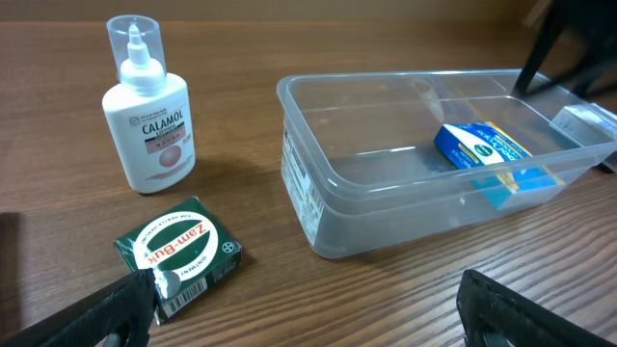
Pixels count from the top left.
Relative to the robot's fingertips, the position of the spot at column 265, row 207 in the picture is higher.
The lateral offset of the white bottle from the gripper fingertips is 11.3 centimetres left.
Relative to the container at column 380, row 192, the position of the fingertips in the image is lower.
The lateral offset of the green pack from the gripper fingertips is 8.9 centimetres left.
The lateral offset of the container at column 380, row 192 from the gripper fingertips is 4.3 centimetres right.
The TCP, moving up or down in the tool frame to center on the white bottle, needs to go 1.7 centimetres up.
